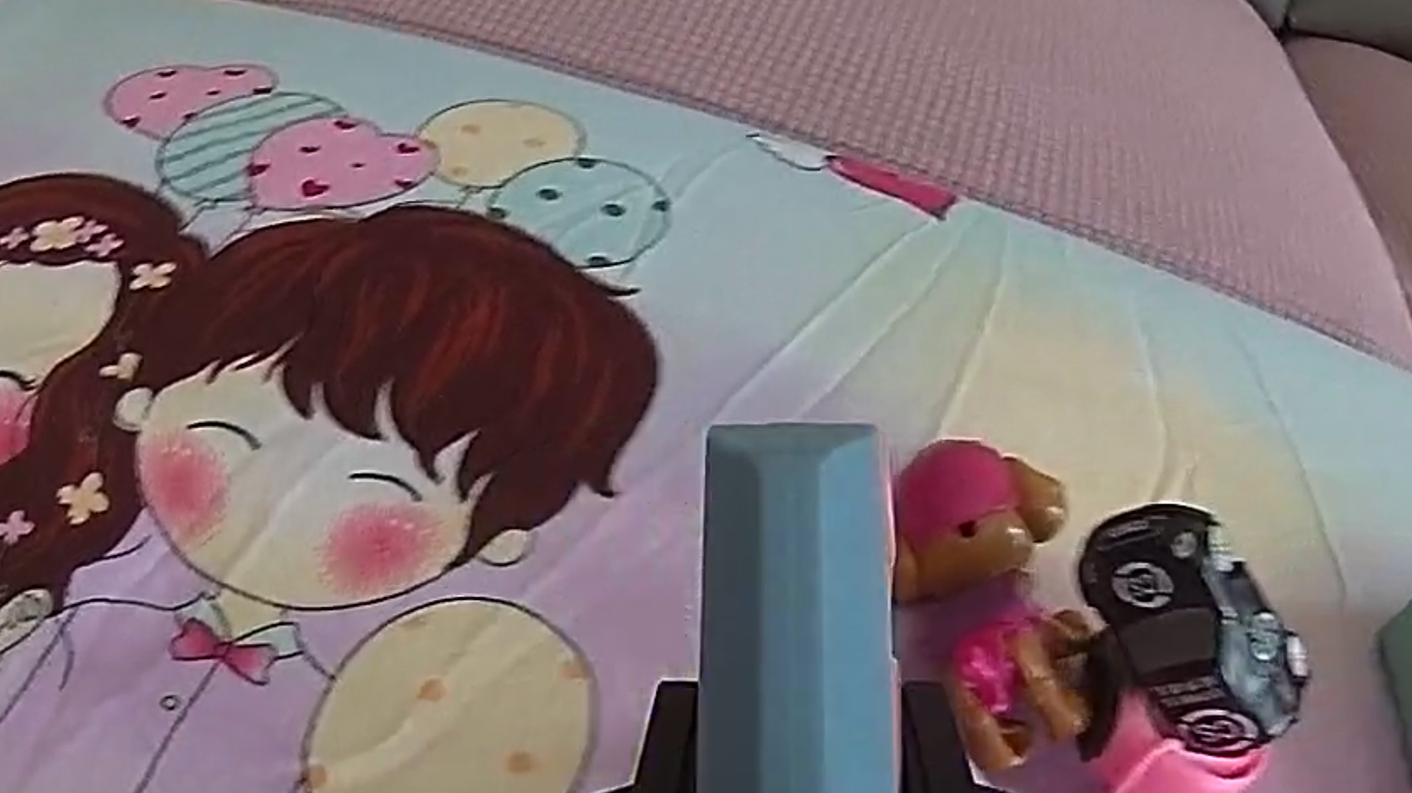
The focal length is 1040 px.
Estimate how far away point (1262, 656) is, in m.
0.209
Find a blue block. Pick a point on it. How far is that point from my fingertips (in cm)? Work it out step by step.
Where the fingertips would meet: pixel (786, 720), depth ~ 13.1 cm
Blue block: pixel (797, 661), depth ~ 9.6 cm
Forward = object depth - fingertip depth = 9.6 - 13.1 = -3.5 cm
Right of the fingertips ~ 0.1 cm
Down from the fingertips ~ -1.5 cm
Distance = sqrt(forward**2 + right**2 + down**2) = sqrt((-3.5)**2 + 0.1**2 + (-1.5)**2) = 3.8 cm
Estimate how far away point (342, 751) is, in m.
0.198
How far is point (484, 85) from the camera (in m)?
0.371
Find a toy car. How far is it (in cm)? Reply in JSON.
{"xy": [1193, 631], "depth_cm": 20.3}
